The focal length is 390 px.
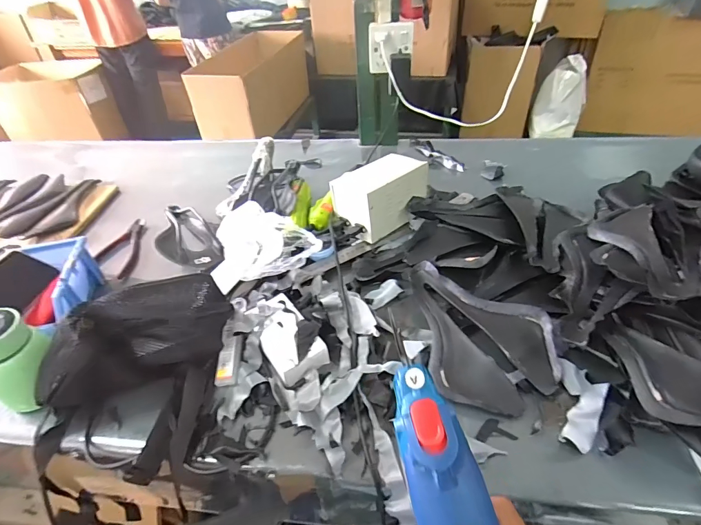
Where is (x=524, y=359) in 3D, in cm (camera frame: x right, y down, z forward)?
(21.3, 11.8, 47.4)

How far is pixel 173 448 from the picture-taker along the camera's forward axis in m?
0.43

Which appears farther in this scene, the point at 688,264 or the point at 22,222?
the point at 22,222

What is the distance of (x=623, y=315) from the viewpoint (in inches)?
19.23

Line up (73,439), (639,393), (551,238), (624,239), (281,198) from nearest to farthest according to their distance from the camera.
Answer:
(639,393)
(73,439)
(624,239)
(551,238)
(281,198)

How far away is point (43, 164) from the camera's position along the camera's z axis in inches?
39.83

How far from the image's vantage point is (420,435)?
0.19 m

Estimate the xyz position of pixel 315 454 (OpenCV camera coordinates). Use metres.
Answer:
(-0.038, 0.209, 0.423)

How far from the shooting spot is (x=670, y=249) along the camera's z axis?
1.555 feet

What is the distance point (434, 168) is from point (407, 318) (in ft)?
1.56

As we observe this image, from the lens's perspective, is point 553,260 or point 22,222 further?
point 22,222

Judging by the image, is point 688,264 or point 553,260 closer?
point 688,264

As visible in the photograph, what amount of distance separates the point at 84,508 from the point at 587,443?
64.1cm

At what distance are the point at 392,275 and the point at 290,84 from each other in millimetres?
2314

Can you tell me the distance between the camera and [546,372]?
0.47 m

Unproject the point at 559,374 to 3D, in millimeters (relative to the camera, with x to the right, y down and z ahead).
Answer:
(250, 134, 464)

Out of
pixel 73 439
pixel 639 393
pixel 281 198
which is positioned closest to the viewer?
pixel 639 393

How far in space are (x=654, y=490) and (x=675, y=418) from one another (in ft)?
0.25

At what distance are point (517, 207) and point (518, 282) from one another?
145mm

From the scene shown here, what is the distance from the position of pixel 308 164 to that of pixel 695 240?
0.73 m

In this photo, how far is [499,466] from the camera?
404 mm

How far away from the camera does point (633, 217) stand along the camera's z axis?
1.786 feet

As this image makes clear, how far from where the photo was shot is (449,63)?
8.128 feet
